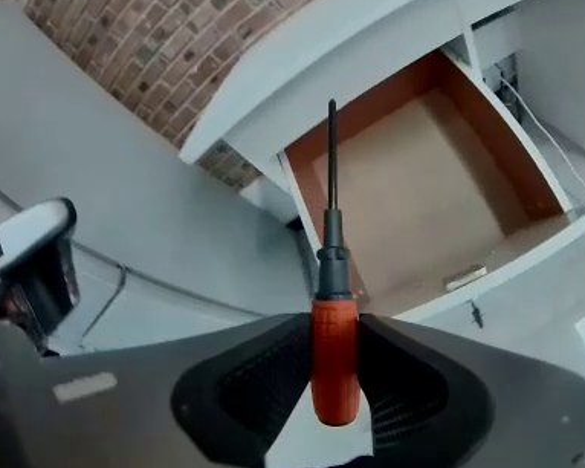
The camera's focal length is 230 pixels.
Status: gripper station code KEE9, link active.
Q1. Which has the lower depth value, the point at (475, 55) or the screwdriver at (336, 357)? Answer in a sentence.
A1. The screwdriver at (336, 357) is in front.

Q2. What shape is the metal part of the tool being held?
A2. It is a long, thin, straight rod.

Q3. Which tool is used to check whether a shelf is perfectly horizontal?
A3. A spirit level

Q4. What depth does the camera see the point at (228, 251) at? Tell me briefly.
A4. Depth: 73.3 centimeters.

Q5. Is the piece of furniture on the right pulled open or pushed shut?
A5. It is pulled open, so you can see inside it.

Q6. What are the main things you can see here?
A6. A screwdriver, gripper fingers, a drawer and a brick-patterned surface.

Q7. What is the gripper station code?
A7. KEE9

